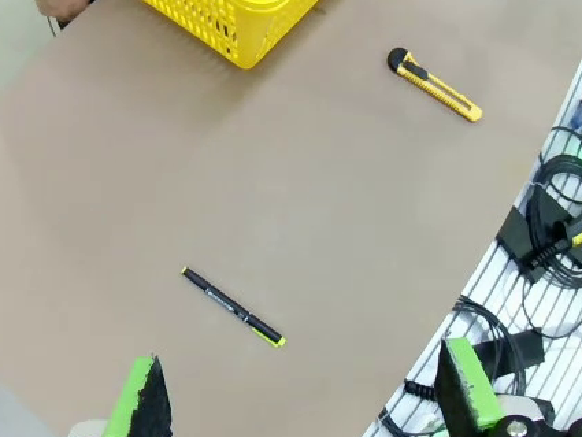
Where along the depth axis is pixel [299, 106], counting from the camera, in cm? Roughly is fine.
59 cm
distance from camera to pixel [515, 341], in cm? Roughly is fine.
71 cm
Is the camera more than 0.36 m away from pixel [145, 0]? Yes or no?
yes
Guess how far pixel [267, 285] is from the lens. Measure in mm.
536 mm
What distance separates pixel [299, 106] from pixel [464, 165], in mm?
224 mm
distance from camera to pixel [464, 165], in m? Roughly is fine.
0.61 m
